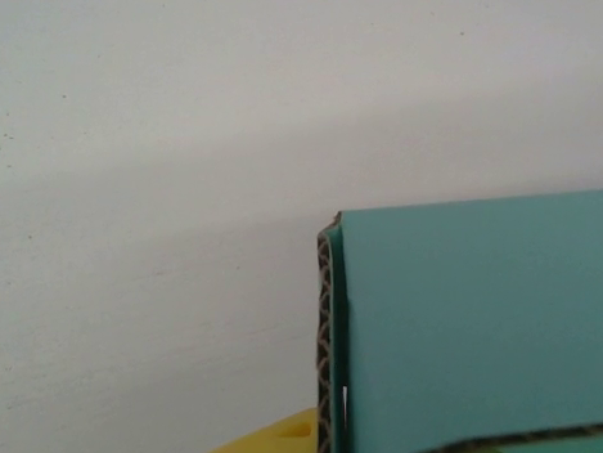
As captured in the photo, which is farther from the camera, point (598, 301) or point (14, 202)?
point (14, 202)

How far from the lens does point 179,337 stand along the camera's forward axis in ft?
0.513

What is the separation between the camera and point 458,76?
22.9 centimetres

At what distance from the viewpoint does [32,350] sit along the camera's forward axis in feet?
0.502

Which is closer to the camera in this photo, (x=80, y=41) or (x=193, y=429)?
(x=193, y=429)

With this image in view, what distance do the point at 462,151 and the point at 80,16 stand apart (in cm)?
18.4

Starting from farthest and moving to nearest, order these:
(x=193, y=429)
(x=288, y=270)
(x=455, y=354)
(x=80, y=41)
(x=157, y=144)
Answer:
(x=80, y=41), (x=157, y=144), (x=288, y=270), (x=193, y=429), (x=455, y=354)

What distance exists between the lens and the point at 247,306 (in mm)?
162

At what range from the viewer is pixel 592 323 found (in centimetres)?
7.1

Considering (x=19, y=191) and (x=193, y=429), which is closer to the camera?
(x=193, y=429)

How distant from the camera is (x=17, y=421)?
0.141m

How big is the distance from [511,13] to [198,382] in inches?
9.29

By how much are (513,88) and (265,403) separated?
0.580 ft

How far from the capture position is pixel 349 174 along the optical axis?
0.639 ft

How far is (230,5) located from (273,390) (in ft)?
0.618

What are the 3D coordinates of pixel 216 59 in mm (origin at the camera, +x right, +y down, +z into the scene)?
(-37, -73, 228)

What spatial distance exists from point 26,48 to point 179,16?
2.66 inches

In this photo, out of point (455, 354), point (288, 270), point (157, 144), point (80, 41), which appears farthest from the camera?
point (80, 41)

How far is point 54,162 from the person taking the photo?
193mm

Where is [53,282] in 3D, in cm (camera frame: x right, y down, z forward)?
(-7.9, 1.8, 16.6)

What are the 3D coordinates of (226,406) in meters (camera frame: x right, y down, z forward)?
(-0.021, 0.052, 0.145)

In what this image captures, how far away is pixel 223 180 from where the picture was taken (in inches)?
7.51
